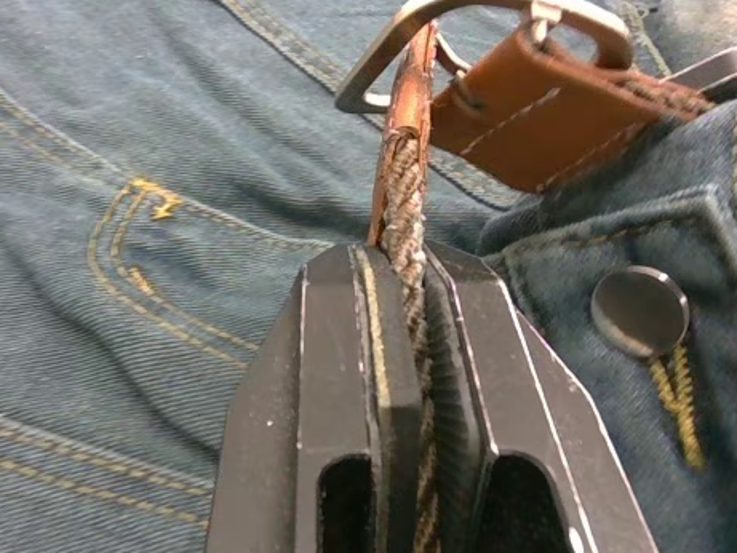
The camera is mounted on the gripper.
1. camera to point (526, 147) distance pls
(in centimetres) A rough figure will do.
12 cm
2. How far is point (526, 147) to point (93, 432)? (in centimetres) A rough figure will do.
11 cm
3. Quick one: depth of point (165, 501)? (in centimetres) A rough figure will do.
13 cm
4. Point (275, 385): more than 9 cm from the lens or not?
no
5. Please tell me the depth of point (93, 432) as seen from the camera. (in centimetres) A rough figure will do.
14 cm
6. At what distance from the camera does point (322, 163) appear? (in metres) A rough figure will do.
0.19 m
